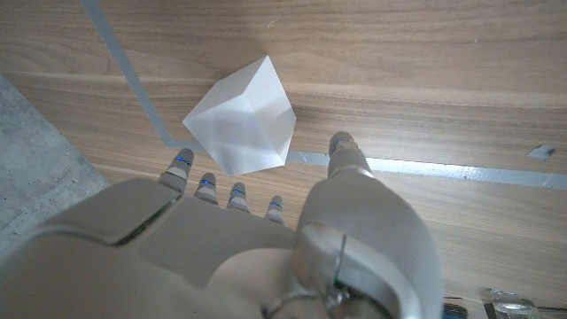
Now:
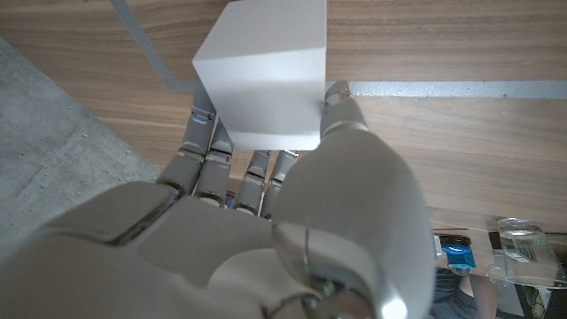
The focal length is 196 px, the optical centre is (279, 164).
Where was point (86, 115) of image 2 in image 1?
[81, 161]
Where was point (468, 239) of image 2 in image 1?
[464, 310]
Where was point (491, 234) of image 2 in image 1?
[486, 306]
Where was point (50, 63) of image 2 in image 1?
[59, 115]
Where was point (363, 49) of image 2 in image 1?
[339, 130]
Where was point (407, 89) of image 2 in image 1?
[381, 165]
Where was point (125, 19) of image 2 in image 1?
[135, 89]
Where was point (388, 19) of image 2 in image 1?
[358, 112]
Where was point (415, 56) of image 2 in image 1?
[384, 140]
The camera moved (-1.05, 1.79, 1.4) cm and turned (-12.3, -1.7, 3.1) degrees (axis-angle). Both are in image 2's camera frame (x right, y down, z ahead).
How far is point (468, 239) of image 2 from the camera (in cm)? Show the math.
In image 1: (464, 310)
Lens distortion: small, but non-square pixels can throw off triangulation
Depth by eye ≈ 62.6 cm
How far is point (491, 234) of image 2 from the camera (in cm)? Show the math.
In image 1: (486, 306)
Lens distortion: small, but non-square pixels can throw off triangulation
Depth by eye ≈ 54.1 cm
